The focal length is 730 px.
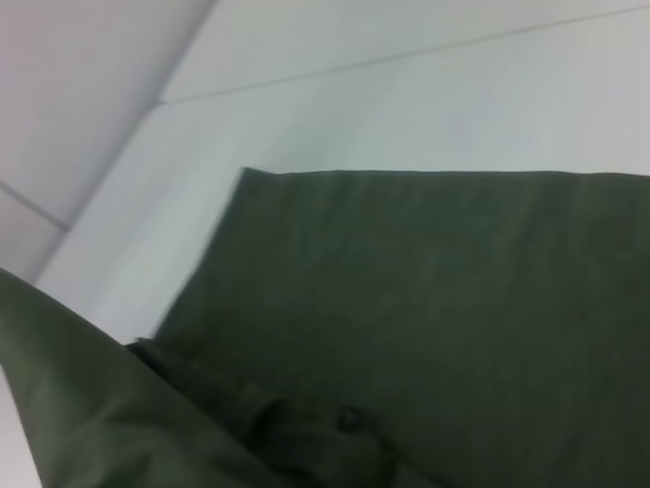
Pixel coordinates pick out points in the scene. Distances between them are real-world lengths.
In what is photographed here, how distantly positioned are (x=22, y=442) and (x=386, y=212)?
43.1 cm

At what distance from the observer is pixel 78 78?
931mm

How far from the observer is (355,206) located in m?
0.55

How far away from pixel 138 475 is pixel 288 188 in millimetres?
299

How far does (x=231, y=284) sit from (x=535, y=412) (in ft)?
0.99

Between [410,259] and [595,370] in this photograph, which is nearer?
[595,370]

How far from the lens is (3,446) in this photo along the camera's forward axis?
0.72 metres

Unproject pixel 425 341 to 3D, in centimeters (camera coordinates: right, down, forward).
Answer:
(6.0, 5.9, 43.5)

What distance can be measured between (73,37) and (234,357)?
0.57 meters

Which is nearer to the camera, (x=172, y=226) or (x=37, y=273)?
(x=172, y=226)

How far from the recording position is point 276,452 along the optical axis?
1.458 ft

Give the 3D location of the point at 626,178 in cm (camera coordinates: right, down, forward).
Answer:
(16.6, -3.6, 40.8)

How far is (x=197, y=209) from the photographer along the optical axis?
28.62 inches

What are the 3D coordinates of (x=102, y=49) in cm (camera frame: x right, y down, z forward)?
(-28.7, -25.0, 94.8)

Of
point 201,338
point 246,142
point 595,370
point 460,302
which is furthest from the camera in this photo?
point 246,142

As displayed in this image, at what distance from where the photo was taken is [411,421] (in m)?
0.41

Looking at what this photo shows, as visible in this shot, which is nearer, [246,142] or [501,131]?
[501,131]

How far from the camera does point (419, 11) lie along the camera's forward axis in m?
0.66

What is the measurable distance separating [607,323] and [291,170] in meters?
0.35

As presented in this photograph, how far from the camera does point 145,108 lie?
39.12 inches

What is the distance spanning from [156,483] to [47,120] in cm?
64.5

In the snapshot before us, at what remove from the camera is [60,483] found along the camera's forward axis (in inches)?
15.69

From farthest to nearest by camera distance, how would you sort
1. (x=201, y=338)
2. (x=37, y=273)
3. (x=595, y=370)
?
1. (x=37, y=273)
2. (x=201, y=338)
3. (x=595, y=370)
